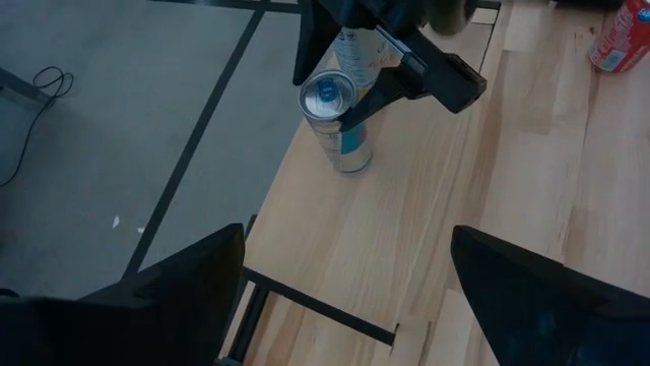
Prompt: how far forward must the claw go to be level with the blue-tab can located at 328,90
Response: 200 mm.

Prompt: In the wrist view, how should the gripper be shifted to sit in line with the blue-tab can located at 328,90?
Response: 10 mm to the left; 36 mm up.

